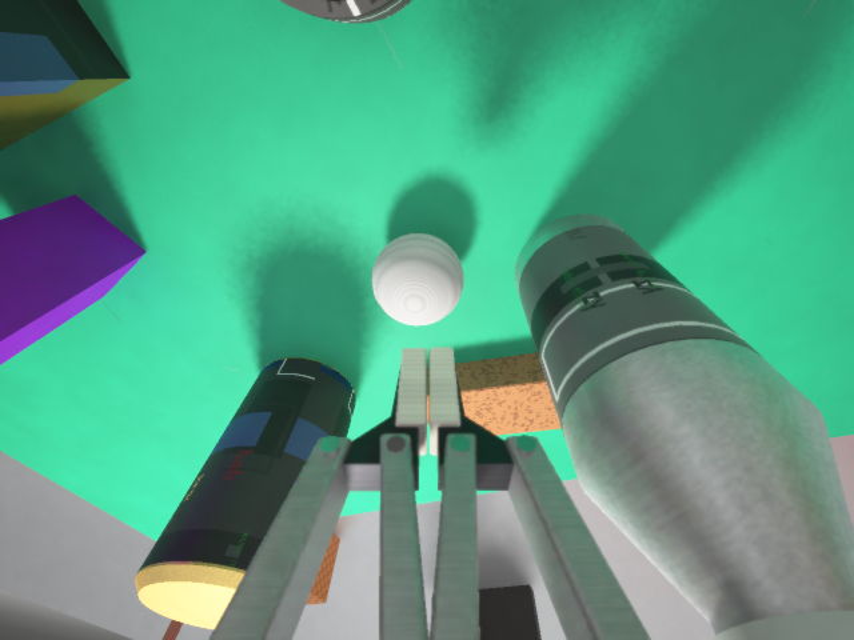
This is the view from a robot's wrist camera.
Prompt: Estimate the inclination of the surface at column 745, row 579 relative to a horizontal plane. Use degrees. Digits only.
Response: 64

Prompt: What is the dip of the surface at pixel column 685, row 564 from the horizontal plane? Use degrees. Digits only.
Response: 64

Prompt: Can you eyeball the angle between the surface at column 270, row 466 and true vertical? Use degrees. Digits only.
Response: 0

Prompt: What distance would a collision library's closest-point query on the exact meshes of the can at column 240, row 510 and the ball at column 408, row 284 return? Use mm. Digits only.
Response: 71

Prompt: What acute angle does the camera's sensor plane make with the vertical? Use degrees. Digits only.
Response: 55

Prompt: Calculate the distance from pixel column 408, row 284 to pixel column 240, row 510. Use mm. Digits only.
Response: 115

